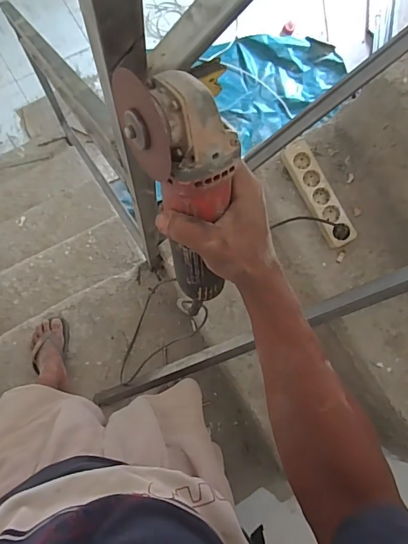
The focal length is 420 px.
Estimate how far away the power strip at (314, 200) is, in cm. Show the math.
Edge pixels: (290, 144), (345, 244)
Actual size ~ 25.3 cm
Apparent size = sqrt((345 - 290)**2 + (244 - 144)**2) = 114 px
Distance = focal length * actual size / apparent size = 420 * 25.3 / 114 = 93.2 cm
